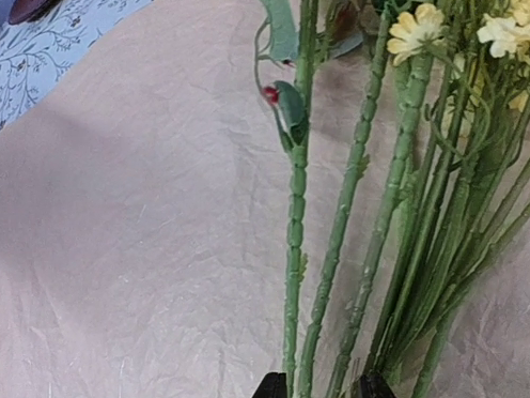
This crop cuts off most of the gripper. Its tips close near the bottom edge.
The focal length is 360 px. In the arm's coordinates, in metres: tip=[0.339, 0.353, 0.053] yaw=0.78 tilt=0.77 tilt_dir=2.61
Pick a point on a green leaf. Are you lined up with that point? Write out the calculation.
Green leaf: at (276, 12)
Going straight down, the gripper lands at: (346, 366)
Error right in the image ≈ -0.012 m
Error up in the image ≈ 0.127 m
Image right, in the arm's axes = (cos(yaw), sin(yaw)) = (cos(0.78), sin(0.78)) = (0.711, 0.703)
Image up, in the arm's axes = (-sin(yaw), cos(yaw)) = (-0.703, 0.711)
Move = error right · image right + error up · image up = -0.012 · (0.711, 0.703) + 0.127 · (-0.703, 0.711) = (-0.098, 0.082) m
New position = tip + move = (0.339, 0.353) + (-0.098, 0.082) = (0.241, 0.435) m
Distance to move = √((-0.098)² + 0.082²) = 0.128 m
Lined up (within 0.02 m)? 0.128 ≥ 0.02, so no
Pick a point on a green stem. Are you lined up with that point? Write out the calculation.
Green stem: at (420, 73)
Going straight down, the gripper lands at: (346, 366)
Error right in the image ≈ 0.036 m
Error up in the image ≈ 0.096 m
Image right, in the arm's axes = (cos(yaw), sin(yaw)) = (cos(0.78), sin(0.78)) = (0.711, 0.703)
Image up, in the arm's axes = (-sin(yaw), cos(yaw)) = (-0.703, 0.711)
Move = error right · image right + error up · image up = 0.036 · (0.711, 0.703) + 0.096 · (-0.703, 0.711) = (-0.042, 0.094) m
New position = tip + move = (0.339, 0.353) + (-0.042, 0.094) = (0.297, 0.447) m
Distance to move = √((-0.042)² + 0.094²) = 0.103 m
Lined up (within 0.02 m)? 0.103 ≥ 0.02, so no
